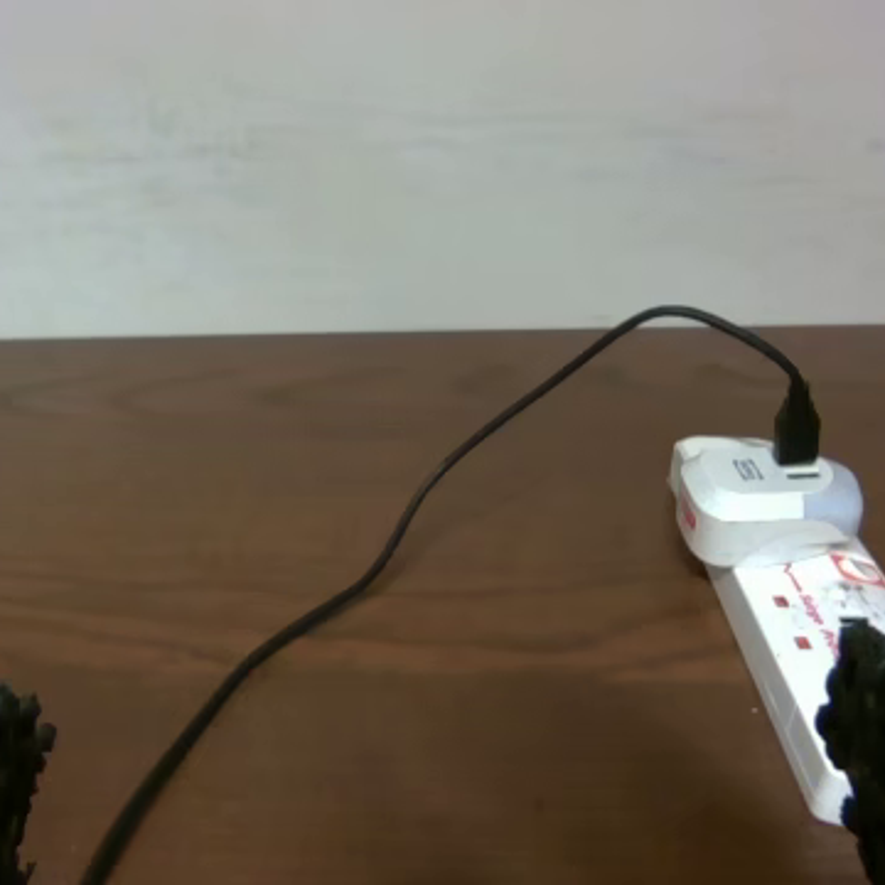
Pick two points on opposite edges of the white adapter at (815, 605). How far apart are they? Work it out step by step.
Physical size ≈ 6.3 cm
Opposite edges: (738, 642), (882, 574)
Size in pixels = √((882 - 738)² + (642 - 574)²) = 159 px
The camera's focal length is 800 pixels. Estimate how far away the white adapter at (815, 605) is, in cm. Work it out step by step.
Distance from the camera = focal length × physical size / size in pixels = 800 × 6.3 / 159 = 31.7 cm
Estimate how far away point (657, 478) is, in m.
0.429
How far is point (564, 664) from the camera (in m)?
0.319
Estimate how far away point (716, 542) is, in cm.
32.9
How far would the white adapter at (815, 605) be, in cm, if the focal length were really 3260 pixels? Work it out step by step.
Distance from the camera = focal length × physical size / size in pixels = 3260 × 6.3 / 159 = 129.2 cm
